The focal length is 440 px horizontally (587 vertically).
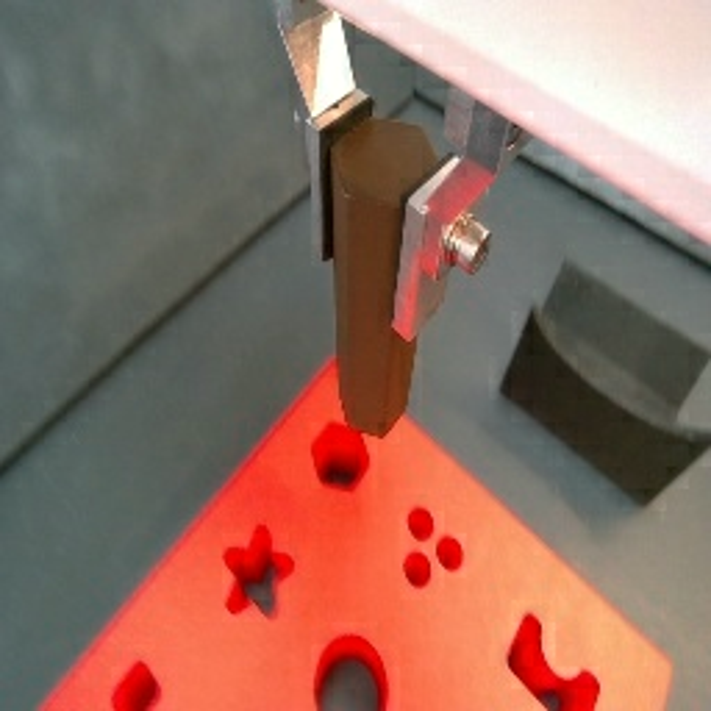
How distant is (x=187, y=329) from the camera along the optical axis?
379mm

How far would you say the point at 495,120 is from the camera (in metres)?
0.09

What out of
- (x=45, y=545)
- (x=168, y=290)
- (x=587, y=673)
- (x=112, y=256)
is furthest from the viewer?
(x=168, y=290)

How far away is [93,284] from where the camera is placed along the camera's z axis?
34.3 centimetres

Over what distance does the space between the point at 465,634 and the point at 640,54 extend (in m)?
0.21

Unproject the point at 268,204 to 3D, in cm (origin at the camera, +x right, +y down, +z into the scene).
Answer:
(-8.0, -11.7, 43.9)

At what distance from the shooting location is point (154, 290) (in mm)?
373

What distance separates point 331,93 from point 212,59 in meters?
0.32

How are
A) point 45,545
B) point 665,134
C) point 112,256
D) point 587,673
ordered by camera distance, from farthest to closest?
point 112,256
point 45,545
point 587,673
point 665,134

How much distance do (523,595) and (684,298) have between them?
0.31 meters

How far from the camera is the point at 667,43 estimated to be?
64mm

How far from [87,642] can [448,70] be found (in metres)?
0.31

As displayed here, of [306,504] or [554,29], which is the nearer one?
[554,29]

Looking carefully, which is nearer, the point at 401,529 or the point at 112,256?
the point at 401,529

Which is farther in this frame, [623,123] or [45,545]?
[45,545]

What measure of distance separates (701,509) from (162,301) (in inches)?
17.26

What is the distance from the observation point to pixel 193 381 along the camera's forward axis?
354 millimetres

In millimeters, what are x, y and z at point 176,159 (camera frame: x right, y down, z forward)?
(-149, -130, 378)

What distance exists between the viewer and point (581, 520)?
30.5 centimetres

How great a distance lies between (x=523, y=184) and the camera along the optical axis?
483 millimetres

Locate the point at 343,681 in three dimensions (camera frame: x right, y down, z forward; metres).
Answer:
(-0.002, 0.143, 0.254)

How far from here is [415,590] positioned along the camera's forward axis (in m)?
0.23

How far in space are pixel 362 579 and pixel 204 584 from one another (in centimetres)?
8.6
